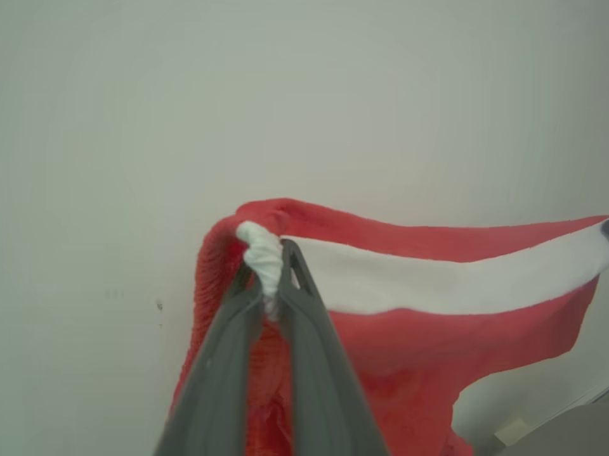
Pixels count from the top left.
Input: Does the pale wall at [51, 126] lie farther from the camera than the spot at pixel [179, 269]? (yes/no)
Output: No.
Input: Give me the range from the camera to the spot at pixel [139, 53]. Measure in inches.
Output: 7.5 in.
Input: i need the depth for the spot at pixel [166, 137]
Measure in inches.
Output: 8.3 in.
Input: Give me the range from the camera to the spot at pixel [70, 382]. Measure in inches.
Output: 8.4 in.
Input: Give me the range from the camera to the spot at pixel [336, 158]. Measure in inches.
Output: 10.8 in.
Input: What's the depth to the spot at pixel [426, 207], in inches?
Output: 12.8 in.
